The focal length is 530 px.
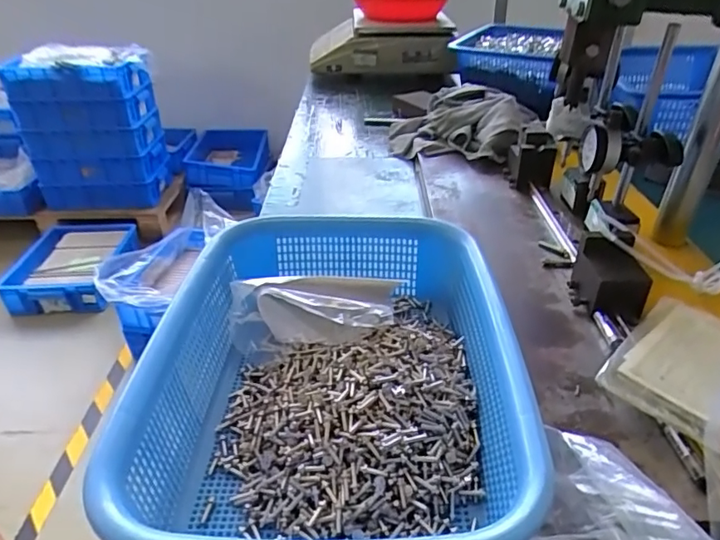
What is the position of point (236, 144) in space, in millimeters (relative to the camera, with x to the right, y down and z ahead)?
(-597, -605, 2619)

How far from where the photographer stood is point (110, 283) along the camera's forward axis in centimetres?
144.3

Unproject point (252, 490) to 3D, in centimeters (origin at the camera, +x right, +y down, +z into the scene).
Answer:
(-6.0, 12.4, 30.1)

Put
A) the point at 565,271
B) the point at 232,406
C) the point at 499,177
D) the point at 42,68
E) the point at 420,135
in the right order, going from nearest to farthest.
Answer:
1. the point at 232,406
2. the point at 565,271
3. the point at 499,177
4. the point at 420,135
5. the point at 42,68

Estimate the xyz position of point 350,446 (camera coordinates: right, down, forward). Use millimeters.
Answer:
(-5, 98, 295)

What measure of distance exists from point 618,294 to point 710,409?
4.52 inches

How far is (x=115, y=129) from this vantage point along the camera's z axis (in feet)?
6.966

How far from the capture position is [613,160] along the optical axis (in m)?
0.417

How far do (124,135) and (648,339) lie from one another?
2189 mm

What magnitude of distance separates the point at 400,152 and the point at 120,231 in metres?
1.613

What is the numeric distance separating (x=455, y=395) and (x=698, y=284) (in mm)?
247

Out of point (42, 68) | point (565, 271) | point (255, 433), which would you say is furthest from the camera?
point (42, 68)

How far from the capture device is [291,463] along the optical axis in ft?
0.983

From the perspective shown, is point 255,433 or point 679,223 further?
point 679,223

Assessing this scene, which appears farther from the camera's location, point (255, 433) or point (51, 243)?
point (51, 243)

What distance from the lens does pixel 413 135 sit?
76.3 cm

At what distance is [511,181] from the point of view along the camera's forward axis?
62.1 cm

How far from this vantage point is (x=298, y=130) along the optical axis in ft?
2.790

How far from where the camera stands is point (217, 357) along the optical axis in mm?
380

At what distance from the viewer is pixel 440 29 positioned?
1.009 meters

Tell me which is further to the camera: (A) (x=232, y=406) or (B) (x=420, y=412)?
(A) (x=232, y=406)

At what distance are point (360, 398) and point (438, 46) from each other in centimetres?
89.6

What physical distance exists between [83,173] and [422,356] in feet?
6.979
